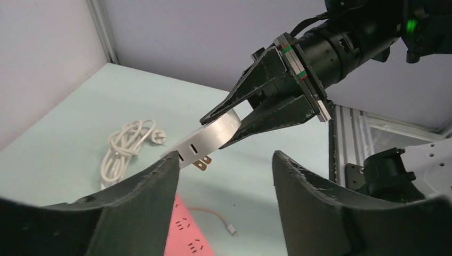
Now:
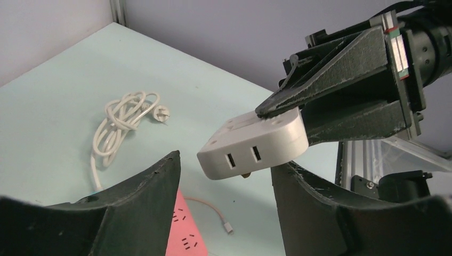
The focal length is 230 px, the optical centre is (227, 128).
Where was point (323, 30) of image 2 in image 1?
[262, 48]
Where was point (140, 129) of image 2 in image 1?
[142, 153]
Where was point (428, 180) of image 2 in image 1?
[402, 155]
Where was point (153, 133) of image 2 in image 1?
[154, 155]
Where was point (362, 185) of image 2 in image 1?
[355, 171]
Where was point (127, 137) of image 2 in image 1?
[131, 162]
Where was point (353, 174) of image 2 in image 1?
[346, 162]
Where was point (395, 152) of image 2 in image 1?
[385, 135]
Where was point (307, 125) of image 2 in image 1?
[243, 124]
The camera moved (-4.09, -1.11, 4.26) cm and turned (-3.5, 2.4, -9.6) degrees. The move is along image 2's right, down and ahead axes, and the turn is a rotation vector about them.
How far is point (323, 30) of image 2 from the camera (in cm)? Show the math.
Match in image 1: (262, 48)
Lens distortion: small
Without the rotation = (262, 48) rotated by (3.5, -2.4, 9.6) degrees = (267, 39)
Disparity in x = 267 - 323 = -56 px
Pixels from centre = 267 - 227 = 40 px
Depth = (focal length * move right - pixels from centre * move ahead) / disparity = (230 * (-4.09) - 40 * 4.26) / (-56) = (-940.7 - 170.4) / (-56) = -1111.1 / (-56) = 19.8 cm
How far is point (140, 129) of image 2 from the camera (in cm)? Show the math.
Match in image 1: (142, 153)
Lens distortion: small
Without the rotation = (142, 153) rotated by (3.5, -2.4, 9.6) degrees = (129, 124)
Disparity in x = 129 - 140 = -11 px
Pixels from centre = 129 - 227 = -98 px
Depth = (focal length * move right - pixels from centre * move ahead) / disparity = (230 * (-4.09) - (-98) * 4.26) / (-11) = (-940.7 - (-417.48)) / (-11) = -523.22 / (-11) = 47.6 cm
